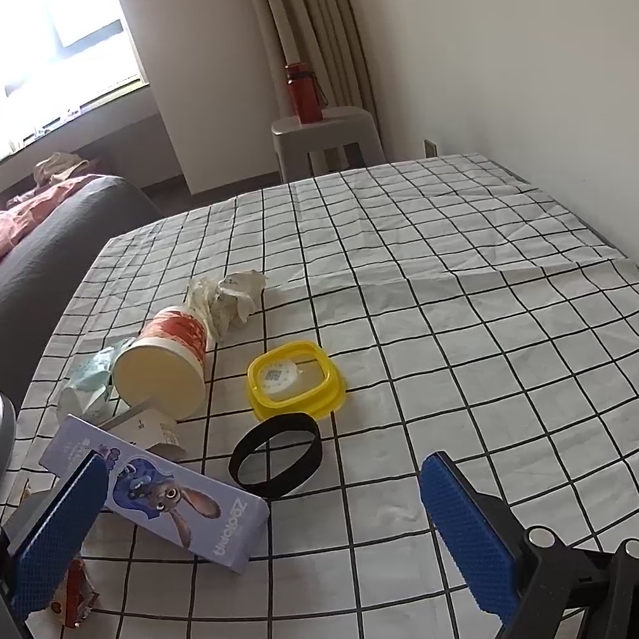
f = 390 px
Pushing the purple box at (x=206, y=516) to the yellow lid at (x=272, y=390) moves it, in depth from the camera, farther
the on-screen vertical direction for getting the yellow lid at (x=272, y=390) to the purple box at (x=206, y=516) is down
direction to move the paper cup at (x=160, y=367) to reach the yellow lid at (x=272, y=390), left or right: right
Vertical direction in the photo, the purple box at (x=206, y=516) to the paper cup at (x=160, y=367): up.
